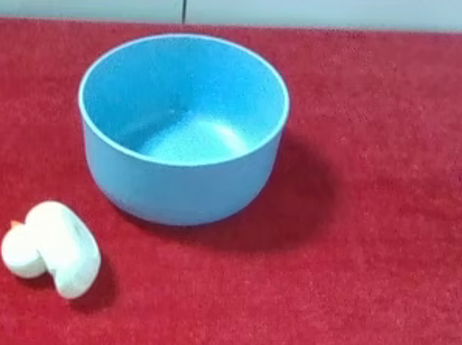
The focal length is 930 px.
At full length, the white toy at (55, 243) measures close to 5 cm.
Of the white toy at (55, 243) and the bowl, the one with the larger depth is the bowl.
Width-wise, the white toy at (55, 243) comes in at 4 cm.
